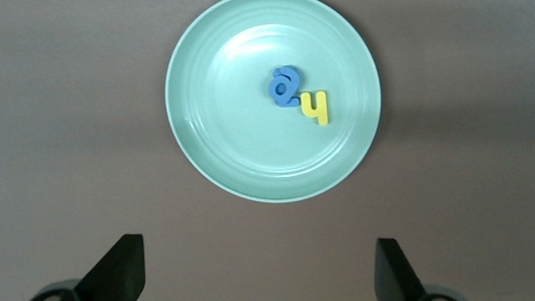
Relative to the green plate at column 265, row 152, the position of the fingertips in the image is lower.
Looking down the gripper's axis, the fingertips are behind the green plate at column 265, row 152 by 0.23 m.
